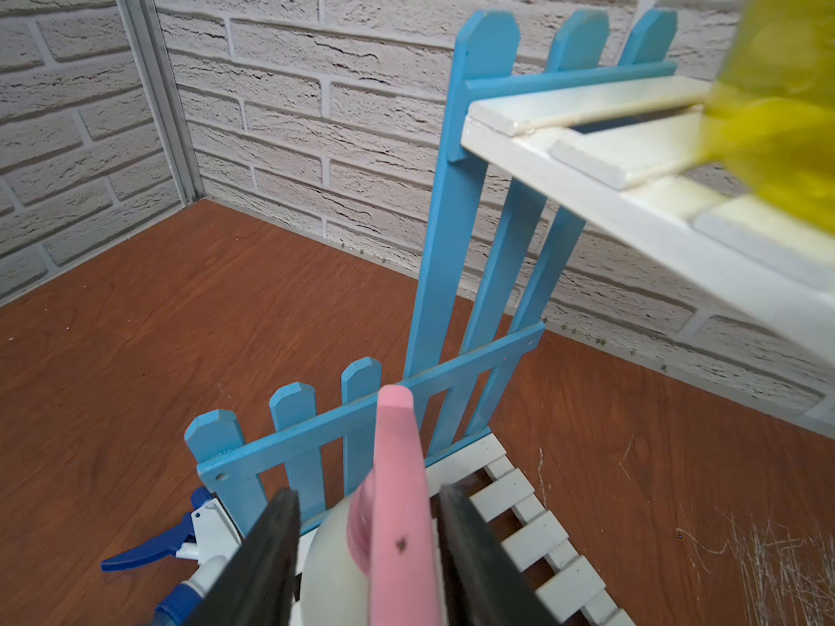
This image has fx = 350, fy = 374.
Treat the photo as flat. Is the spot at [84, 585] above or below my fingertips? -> The spot at [84, 585] appears below the fingertips in the photo.
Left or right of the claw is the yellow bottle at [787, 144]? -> Right, that's it.
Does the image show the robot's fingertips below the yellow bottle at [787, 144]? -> Yes.
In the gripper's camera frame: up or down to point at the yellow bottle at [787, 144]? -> That's a move up.
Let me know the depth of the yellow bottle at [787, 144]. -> 5.8 cm or so.
